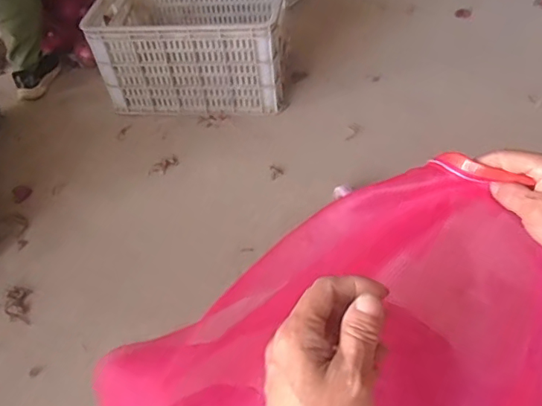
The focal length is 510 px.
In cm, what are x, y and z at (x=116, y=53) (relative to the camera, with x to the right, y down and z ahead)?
(-41.1, -39.7, 131.5)

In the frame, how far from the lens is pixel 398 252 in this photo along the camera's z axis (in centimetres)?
47.9

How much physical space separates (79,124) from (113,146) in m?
0.168

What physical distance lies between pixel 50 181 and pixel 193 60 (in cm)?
49.7

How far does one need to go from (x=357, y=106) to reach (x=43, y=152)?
0.895 meters

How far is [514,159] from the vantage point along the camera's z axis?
422mm

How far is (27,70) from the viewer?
1525 mm

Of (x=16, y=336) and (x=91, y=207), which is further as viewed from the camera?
(x=91, y=207)

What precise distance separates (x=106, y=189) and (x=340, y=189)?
1.950 ft

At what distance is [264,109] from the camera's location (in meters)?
1.387

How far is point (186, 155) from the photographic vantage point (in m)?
1.335

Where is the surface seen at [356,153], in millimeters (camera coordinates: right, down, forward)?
(220, -128, 1299)

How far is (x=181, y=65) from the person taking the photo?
1.324 meters

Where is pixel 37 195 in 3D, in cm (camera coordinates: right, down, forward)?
(-60.6, -1.9, 129.5)

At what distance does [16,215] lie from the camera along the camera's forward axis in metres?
1.250

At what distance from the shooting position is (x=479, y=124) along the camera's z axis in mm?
1311

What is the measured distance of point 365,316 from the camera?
306 millimetres

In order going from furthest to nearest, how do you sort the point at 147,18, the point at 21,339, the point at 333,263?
the point at 147,18, the point at 21,339, the point at 333,263

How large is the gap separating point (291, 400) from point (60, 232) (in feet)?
3.426

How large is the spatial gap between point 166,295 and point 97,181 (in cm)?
43.0

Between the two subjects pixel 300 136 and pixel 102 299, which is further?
pixel 300 136

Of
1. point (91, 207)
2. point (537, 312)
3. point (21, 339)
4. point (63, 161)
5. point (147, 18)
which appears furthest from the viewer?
point (147, 18)

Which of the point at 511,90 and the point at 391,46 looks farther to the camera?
the point at 391,46
